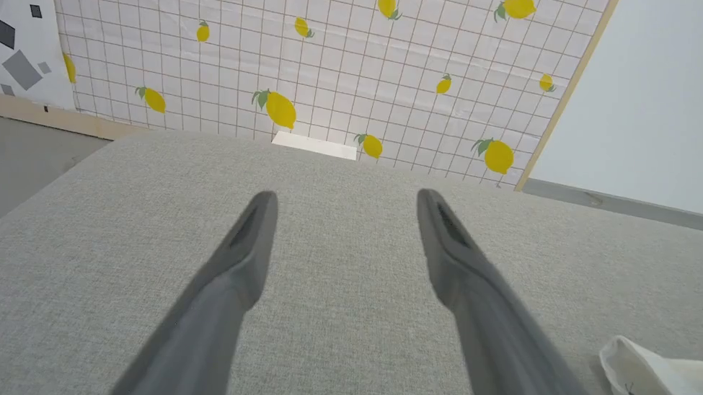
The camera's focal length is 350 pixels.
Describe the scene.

Two dark gripper fingers reach over a mostly empty grey, textured surface. Behind it stands a white gridded panel printed with yellow lemons, with a plain pale panel to the right. Part of a white, fabric-like item shows at the lower right.

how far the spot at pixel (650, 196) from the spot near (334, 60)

45.4 inches

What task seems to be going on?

Possibly reaching for the white item; it's unclear.

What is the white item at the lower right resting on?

It is resting on the grey textured surface.

